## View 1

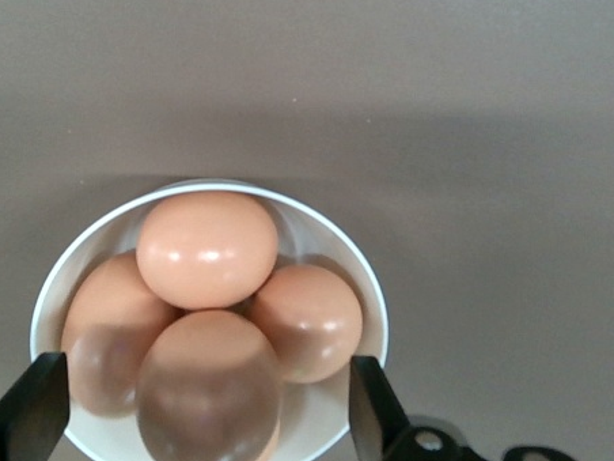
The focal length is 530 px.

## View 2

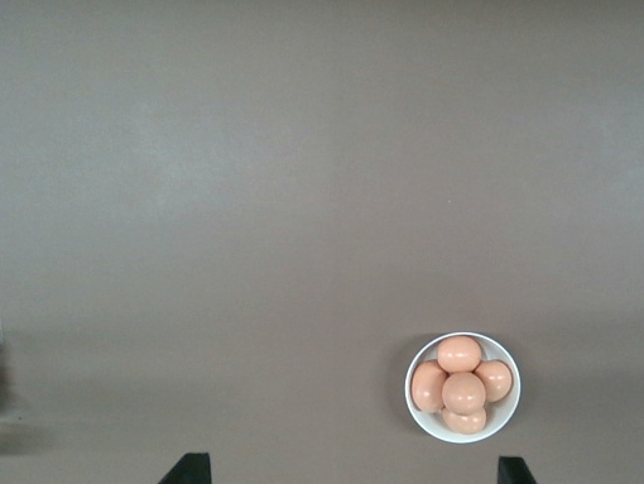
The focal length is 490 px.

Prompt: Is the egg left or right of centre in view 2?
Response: right

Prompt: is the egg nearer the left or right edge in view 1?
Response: left

